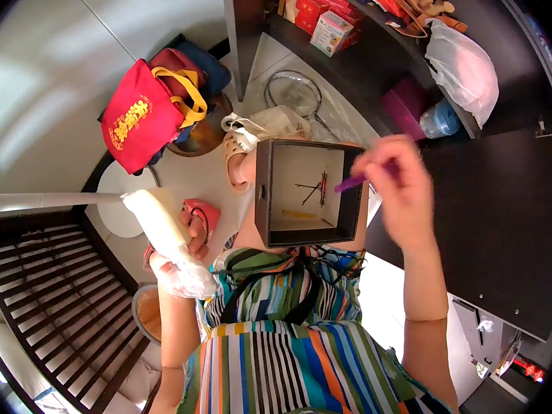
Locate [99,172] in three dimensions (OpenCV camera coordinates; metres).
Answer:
(-0.800, -0.161, 0.712)

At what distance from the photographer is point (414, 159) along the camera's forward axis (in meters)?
0.160

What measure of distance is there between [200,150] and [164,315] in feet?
2.007

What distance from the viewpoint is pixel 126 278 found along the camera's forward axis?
0.716 meters

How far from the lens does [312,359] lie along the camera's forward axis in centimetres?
21.2

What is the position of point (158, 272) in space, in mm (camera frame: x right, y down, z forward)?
(-153, 87, 238)

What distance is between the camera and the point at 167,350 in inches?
10.17

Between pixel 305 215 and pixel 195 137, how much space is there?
477mm

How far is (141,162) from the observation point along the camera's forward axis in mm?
473

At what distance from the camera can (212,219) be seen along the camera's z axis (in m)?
0.728

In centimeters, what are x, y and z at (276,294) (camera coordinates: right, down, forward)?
(0.2, 14.8, 33.8)

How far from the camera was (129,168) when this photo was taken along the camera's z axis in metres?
0.482

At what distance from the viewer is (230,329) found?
0.238 metres

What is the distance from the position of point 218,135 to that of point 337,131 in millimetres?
476

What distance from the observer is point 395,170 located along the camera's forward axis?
0.171 meters
